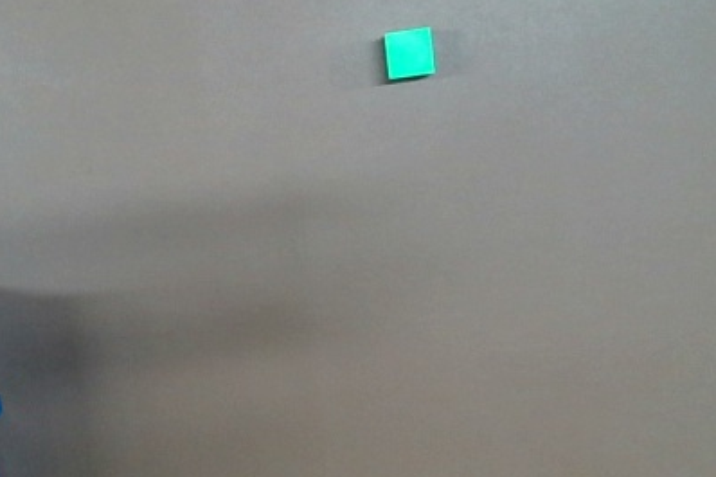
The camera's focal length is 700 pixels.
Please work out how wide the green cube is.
Best guess: 3.5 cm.
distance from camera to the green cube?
Roughly 54.3 cm from the viewpoint.
